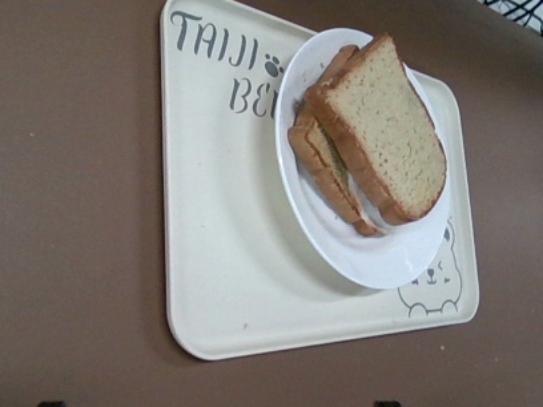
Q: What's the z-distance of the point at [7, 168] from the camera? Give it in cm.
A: 28.1 cm
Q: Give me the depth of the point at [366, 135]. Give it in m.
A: 0.400 m
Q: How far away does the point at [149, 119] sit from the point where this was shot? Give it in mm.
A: 346 mm
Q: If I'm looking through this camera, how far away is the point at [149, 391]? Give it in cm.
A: 31.3 cm
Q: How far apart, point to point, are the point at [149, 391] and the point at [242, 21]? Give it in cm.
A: 28.6 cm
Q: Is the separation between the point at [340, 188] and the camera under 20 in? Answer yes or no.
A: Yes
